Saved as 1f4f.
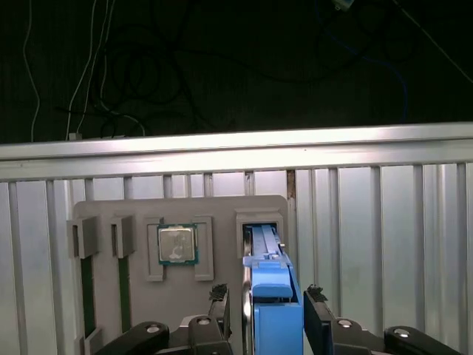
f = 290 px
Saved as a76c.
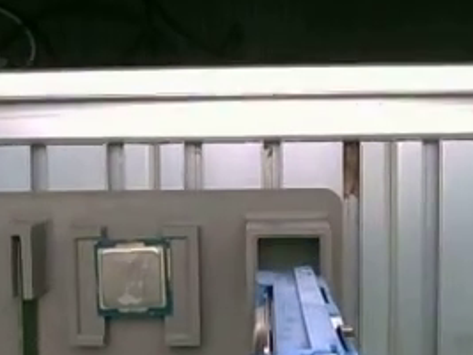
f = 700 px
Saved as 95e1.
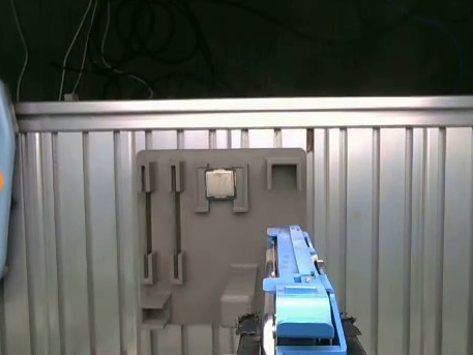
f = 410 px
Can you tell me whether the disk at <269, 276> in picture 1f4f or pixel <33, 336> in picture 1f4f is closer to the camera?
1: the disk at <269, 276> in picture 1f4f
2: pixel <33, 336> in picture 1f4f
1

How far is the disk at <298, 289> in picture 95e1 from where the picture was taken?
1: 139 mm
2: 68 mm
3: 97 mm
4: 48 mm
1

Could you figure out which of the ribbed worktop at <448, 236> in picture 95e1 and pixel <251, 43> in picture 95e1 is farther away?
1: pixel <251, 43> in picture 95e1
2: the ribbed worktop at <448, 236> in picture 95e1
1

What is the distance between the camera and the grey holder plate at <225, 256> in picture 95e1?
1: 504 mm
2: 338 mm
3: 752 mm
1

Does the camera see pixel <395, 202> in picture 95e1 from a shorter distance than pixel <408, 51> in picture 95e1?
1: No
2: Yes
2

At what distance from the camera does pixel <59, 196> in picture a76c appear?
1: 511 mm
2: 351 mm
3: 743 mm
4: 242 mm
2

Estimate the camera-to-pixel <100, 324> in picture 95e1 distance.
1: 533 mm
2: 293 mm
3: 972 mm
1

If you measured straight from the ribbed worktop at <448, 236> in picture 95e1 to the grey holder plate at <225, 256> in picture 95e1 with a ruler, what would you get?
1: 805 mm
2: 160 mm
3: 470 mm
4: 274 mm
4

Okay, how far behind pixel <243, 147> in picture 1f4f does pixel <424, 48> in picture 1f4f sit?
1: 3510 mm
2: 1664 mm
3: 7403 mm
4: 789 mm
4

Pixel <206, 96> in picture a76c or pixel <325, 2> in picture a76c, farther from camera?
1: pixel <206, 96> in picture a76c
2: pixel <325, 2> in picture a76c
2

